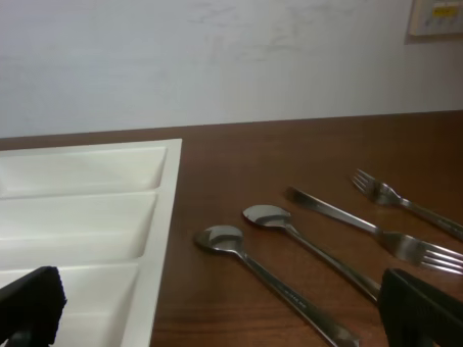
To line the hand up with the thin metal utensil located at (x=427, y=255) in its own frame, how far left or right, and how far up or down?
right: 20.0 centimetres; down: 14.0 centimetres

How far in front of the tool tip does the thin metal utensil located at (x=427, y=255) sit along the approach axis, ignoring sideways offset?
17.8 centimetres

